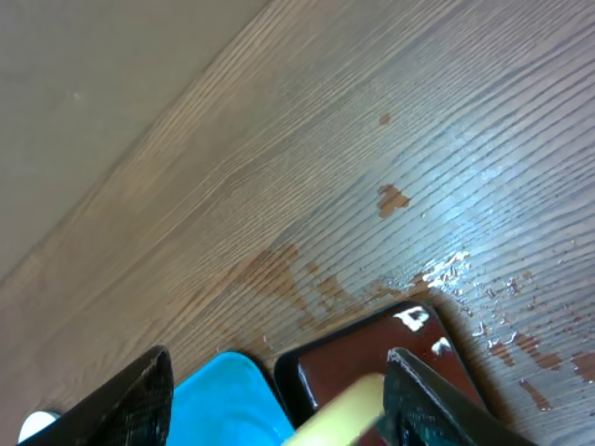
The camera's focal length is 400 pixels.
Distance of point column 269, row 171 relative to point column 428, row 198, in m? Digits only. 0.187
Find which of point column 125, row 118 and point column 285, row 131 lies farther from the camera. point column 125, row 118
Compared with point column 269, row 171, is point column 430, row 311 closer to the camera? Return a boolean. True
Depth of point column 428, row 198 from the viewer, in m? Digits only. 0.396
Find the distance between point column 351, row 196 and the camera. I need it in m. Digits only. 0.434
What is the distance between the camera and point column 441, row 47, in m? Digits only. 0.393
